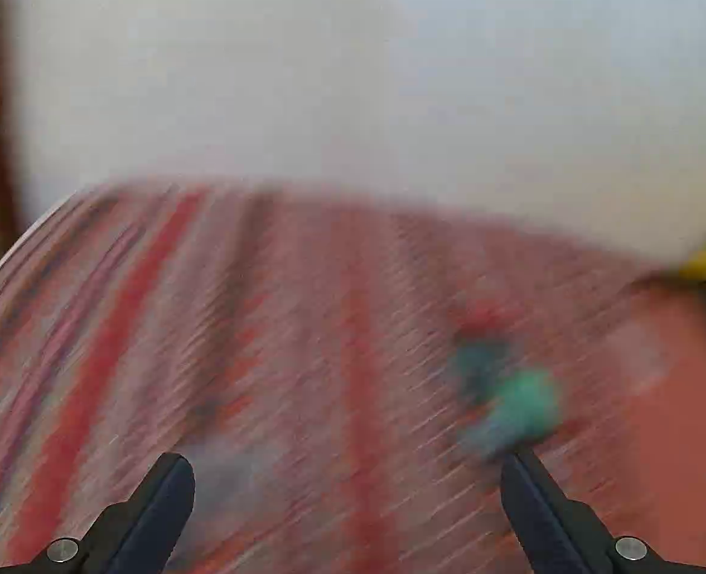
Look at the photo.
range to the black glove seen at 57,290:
Not in frame.
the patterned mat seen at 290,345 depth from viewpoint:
0.351 metres.
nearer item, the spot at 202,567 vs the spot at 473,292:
The spot at 202,567.
